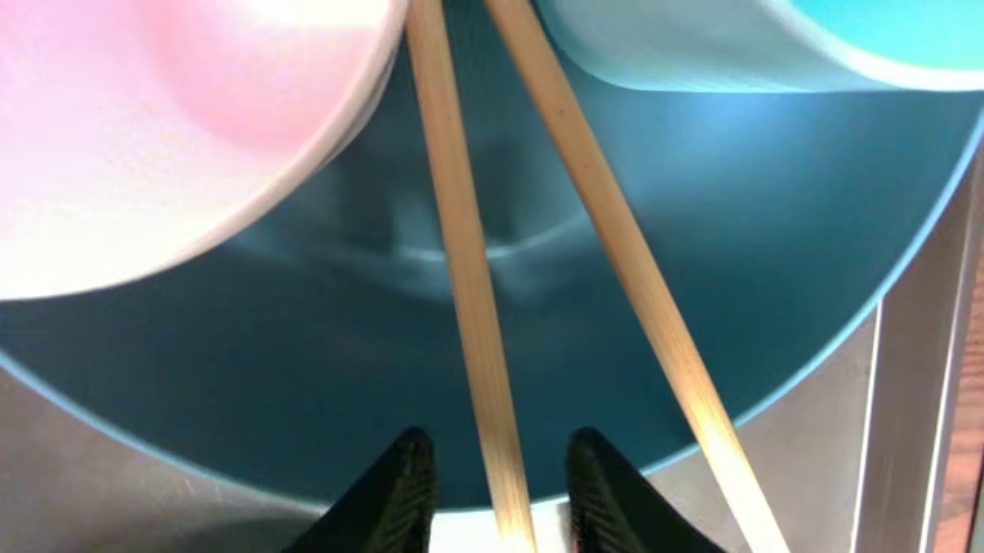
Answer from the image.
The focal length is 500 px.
(1) how much to nudge the hand left or right for the pink cup at (x=156, y=140)
Options: 0.031 meters to the right | 0.031 meters to the left
Solution: 0.031 meters to the left
(2) how much to nudge the hand left or right for the light blue cup at (x=738, y=48)
Options: 0.029 meters to the right | 0.029 meters to the left
Solution: 0.029 meters to the right
(3) how much to nudge the hand left or right for the blue plate at (x=354, y=338)
Options: 0.034 meters to the left | 0.034 meters to the right
Solution: 0.034 meters to the left
(4) How deep is the blue plate at (x=354, y=338) relative to the fingertips, in the gripper's pointing direction?
Options: 0.062 meters | 0.032 meters
Solution: 0.032 meters
(5) What's the depth to the pink cup at (x=156, y=140)?
Options: 0.081 meters | 0.047 meters
Solution: 0.047 meters
